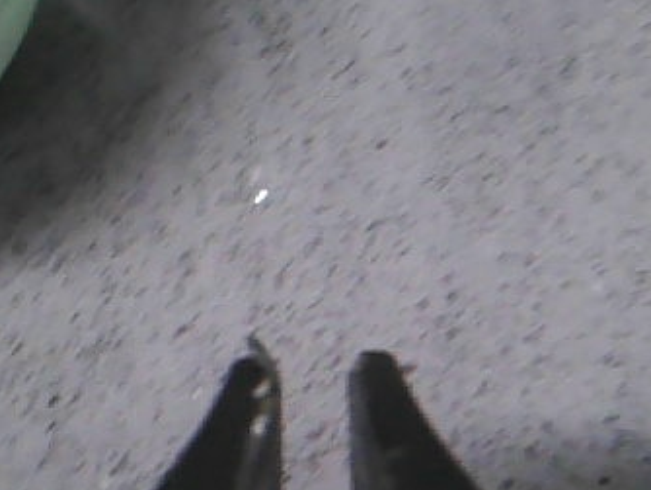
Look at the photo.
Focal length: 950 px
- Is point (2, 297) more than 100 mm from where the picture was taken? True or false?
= True
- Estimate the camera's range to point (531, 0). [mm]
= 281
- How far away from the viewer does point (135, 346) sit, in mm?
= 240
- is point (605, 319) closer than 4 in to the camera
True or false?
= False
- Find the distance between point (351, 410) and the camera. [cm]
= 10.4
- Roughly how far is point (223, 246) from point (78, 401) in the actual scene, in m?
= 0.052
